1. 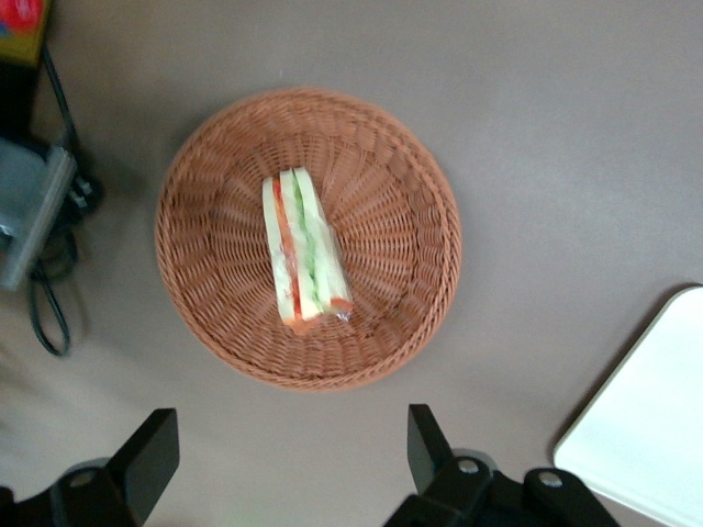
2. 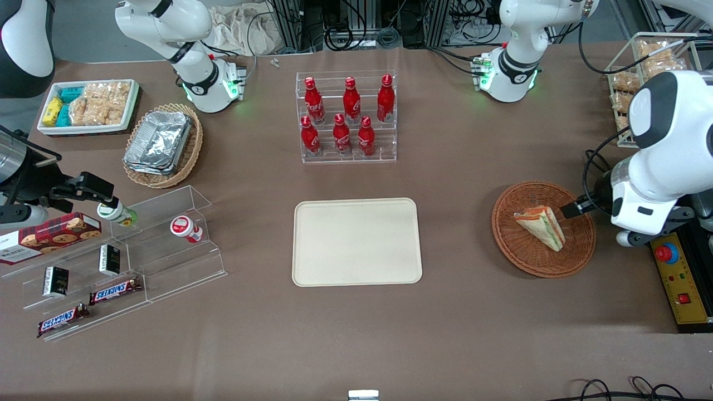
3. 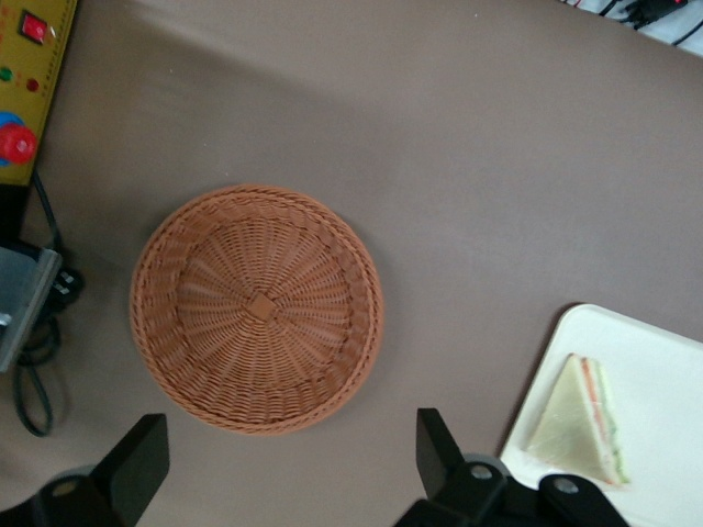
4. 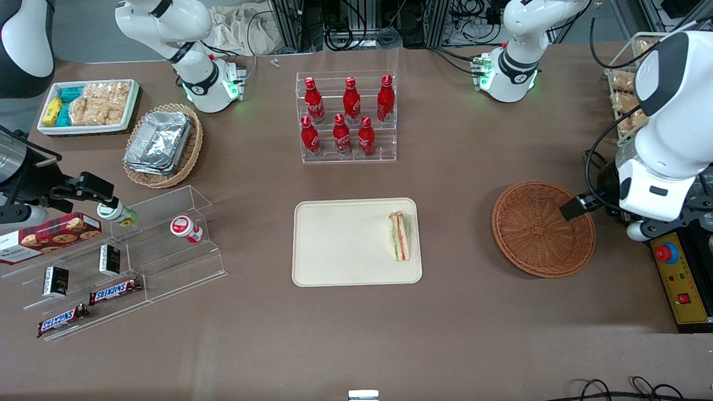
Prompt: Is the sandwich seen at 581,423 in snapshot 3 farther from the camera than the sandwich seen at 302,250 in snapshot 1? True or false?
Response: true

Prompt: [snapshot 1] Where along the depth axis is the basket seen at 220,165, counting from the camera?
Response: 16.2 inches

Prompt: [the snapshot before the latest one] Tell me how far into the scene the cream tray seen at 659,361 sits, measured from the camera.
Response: 21.4 inches

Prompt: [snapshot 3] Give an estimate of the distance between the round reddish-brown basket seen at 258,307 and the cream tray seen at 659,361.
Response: 20.3 inches

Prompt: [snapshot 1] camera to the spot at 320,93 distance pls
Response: 14.0 inches

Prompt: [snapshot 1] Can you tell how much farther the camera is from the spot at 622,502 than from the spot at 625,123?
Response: 4.4 inches

